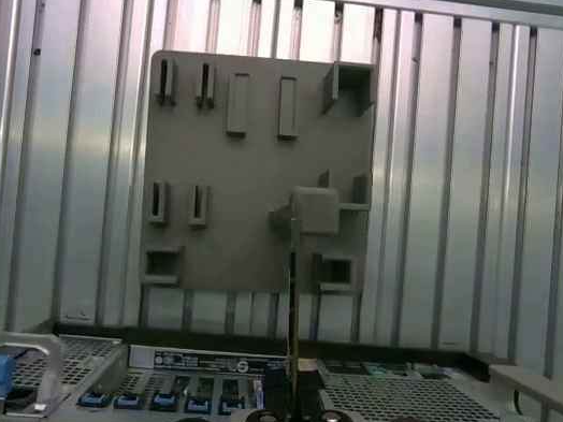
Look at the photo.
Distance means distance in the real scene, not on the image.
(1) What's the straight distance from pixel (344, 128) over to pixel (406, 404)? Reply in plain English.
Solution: Pixel (344, 128) and pixel (406, 404) sit about 9.5 in from each other.
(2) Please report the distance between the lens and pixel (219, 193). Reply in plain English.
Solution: Pixel (219, 193) has a depth from the camera of 15.2 in.
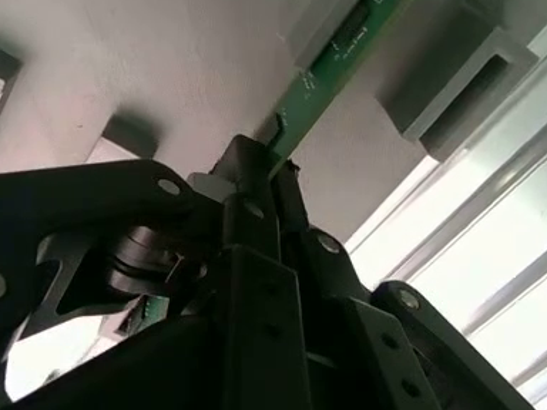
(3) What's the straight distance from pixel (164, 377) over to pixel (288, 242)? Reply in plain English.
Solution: Pixel (164, 377) and pixel (288, 242) sit about 2.3 in from each other.
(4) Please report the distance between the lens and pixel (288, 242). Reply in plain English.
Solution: Pixel (288, 242) has a depth from the camera of 5.2 in.
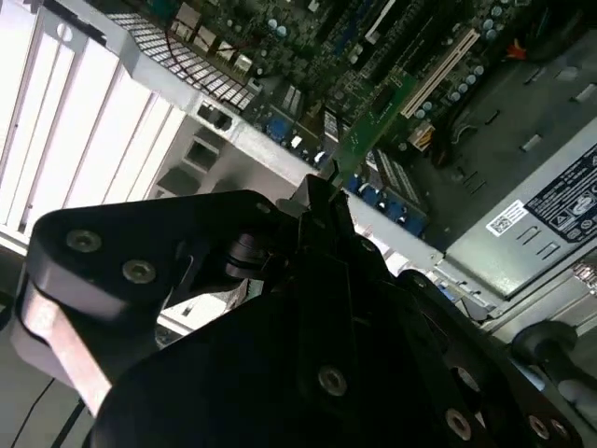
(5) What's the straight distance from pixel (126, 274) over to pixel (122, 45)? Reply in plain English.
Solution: Pixel (126, 274) and pixel (122, 45) sit about 7.4 in from each other.
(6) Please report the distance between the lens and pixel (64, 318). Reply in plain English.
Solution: Pixel (64, 318) has a depth from the camera of 2.7 in.
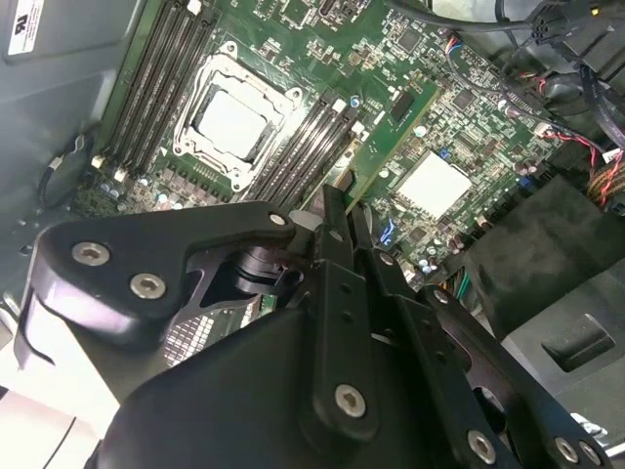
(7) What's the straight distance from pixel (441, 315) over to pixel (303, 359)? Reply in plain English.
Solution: Pixel (441, 315) and pixel (303, 359) sit about 2.3 in from each other.
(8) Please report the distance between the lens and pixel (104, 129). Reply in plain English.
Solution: Pixel (104, 129) has a depth from the camera of 12.4 in.
